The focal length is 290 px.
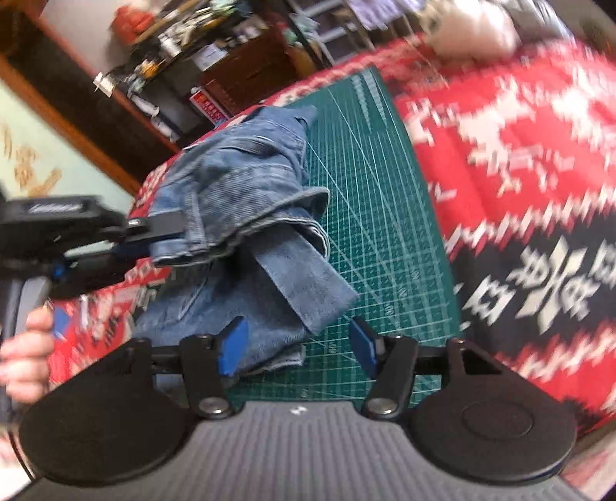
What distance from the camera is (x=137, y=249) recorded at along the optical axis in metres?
0.22

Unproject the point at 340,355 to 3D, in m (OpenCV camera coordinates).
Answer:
(0.026, 0.067, 0.180)

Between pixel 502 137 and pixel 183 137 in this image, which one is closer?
pixel 502 137

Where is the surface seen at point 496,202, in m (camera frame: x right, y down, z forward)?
(0.143, -0.038, 0.174)

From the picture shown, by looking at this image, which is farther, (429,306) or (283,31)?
(283,31)

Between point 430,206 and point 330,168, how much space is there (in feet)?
0.39

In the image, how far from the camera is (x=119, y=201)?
1.48m

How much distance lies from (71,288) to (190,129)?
7.990 feet

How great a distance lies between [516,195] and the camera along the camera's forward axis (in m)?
0.17

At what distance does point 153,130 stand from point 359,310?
215.6 centimetres

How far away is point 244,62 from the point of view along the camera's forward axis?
59.10 inches

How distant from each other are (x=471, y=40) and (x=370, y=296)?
13.63 inches

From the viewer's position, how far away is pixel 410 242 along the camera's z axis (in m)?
0.20

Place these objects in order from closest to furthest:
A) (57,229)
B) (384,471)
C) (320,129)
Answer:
(384,471) → (57,229) → (320,129)

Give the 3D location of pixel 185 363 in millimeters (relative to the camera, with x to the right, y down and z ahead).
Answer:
(-33, 31, 72)

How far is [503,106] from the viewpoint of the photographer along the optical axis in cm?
20.7

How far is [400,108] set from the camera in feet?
0.93

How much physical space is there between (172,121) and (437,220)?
2260 mm

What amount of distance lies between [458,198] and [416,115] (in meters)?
0.13

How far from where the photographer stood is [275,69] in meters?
1.54

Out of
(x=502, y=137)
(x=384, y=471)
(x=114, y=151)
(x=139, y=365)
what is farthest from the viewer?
(x=114, y=151)

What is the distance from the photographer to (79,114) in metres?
1.63
